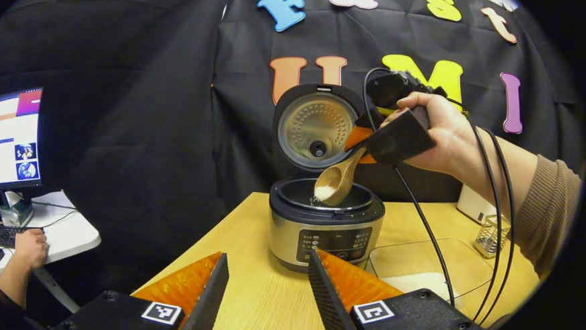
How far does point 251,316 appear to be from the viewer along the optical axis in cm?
22.5

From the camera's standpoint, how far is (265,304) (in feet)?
0.835

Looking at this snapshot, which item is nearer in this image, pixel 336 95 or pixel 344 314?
pixel 344 314

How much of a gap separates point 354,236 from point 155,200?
0.753 meters

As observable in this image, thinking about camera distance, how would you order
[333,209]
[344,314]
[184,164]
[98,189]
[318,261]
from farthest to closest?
1. [184,164]
2. [98,189]
3. [333,209]
4. [318,261]
5. [344,314]

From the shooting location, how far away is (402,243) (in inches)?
17.73

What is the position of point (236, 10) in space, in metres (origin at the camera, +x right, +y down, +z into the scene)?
(-0.262, -0.901, 0.786)

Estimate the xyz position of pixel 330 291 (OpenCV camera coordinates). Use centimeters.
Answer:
(2.1, 7.4, 9.1)

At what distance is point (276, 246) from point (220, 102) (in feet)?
2.432

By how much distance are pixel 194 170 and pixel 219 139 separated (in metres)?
0.185

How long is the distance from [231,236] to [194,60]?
80.5 cm

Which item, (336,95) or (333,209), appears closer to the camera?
(333,209)

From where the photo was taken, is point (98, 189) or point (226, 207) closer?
point (98, 189)

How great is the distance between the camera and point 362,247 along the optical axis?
320 millimetres

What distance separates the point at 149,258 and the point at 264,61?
3.607 ft

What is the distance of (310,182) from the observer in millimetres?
466

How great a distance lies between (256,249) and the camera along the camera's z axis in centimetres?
42.2

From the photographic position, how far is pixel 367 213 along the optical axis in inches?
12.55

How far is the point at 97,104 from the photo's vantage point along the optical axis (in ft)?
1.550

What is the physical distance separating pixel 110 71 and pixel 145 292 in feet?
2.733

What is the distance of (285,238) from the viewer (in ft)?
1.076

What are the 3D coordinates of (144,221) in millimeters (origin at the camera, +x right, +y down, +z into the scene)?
(-590, 263, 675)

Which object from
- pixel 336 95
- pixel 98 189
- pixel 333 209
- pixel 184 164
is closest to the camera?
pixel 333 209
